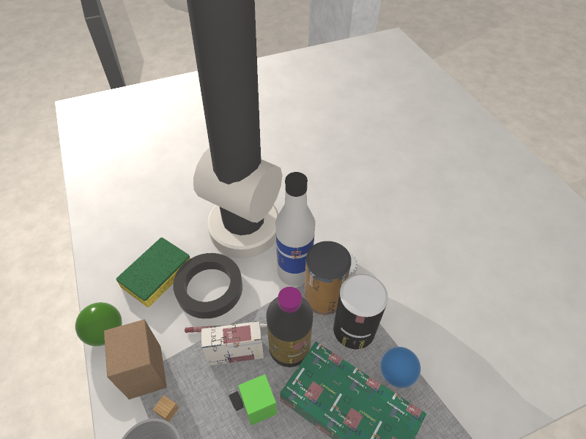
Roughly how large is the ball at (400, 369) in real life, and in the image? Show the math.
Physical span ≈ 5.4 cm
Opposite edges: (400, 347), (400, 387)
Span in the image = 387 - 347 = 40 px
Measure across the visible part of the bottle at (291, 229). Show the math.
Physical span ≈ 5.7 cm
Opposite edges: (275, 229), (314, 229)
Span in the image = 314 - 275 = 39 px
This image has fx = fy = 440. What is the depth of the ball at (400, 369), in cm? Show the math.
Depth = focal length · physical span / span in the image = 440 · 5.4 / 40 = 59.4 cm
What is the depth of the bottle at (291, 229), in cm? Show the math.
Depth = focal length · physical span / span in the image = 440 · 5.7 / 39 = 64.3 cm
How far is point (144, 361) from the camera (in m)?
0.563
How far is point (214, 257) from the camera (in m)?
0.753
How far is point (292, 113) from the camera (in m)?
1.033
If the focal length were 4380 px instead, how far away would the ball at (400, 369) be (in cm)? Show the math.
Depth = focal length · physical span / span in the image = 4380 · 5.4 / 40 = 591.3 cm
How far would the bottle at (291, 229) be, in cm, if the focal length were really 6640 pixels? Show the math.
Depth = focal length · physical span / span in the image = 6640 · 5.7 / 39 = 970.5 cm
